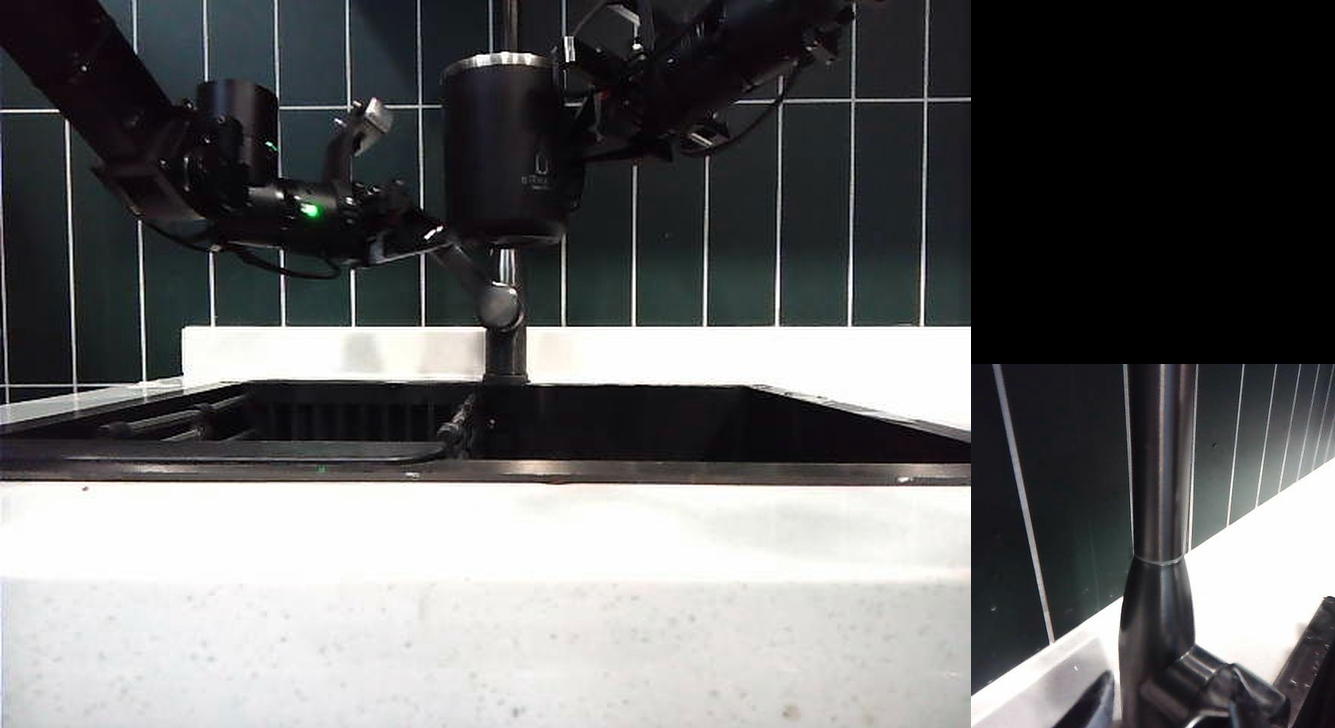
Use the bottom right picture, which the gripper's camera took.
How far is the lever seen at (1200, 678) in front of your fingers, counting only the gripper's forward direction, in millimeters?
53mm
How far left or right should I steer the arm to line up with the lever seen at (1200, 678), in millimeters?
8mm right
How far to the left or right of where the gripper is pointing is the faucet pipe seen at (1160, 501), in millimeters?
9mm left
